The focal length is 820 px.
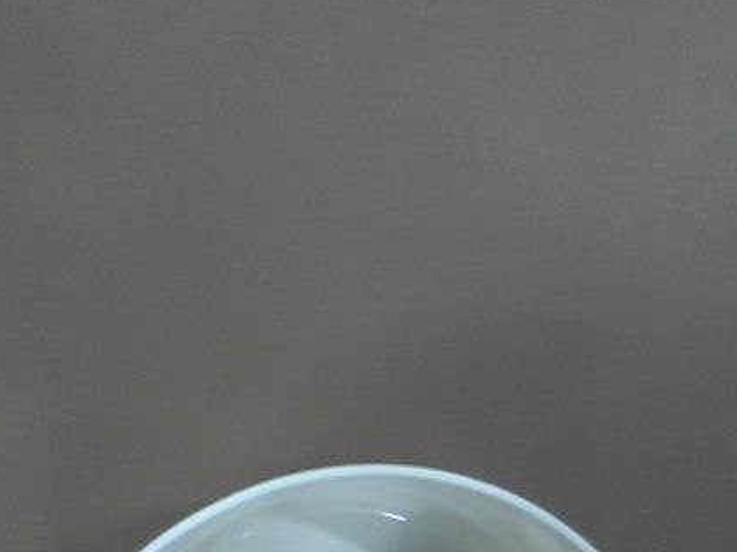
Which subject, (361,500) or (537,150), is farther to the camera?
(537,150)

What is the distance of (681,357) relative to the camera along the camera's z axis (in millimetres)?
189

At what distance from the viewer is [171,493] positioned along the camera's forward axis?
170mm

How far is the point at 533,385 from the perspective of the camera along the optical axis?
183 millimetres

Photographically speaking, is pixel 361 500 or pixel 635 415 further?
pixel 635 415

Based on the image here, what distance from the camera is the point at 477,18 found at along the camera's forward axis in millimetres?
188

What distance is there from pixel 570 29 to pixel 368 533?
121mm

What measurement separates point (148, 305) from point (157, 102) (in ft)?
0.14

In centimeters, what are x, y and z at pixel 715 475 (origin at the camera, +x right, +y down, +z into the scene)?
(8.0, 4.6, 18.7)

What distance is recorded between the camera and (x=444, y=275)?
18.2 centimetres

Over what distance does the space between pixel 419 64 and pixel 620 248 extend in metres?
0.06

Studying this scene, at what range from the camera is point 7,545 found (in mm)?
165

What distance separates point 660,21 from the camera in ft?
0.64

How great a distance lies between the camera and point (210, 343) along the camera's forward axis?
0.570 ft

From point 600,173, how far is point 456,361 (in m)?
0.05

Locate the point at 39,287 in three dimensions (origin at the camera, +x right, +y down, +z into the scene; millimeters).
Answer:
(-68, 2, 170)

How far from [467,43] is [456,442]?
8.9 centimetres

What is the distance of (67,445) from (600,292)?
121 millimetres

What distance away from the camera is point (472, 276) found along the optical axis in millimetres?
183

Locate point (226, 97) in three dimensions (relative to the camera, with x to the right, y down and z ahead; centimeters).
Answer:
(-3.1, -3.8, 17.9)
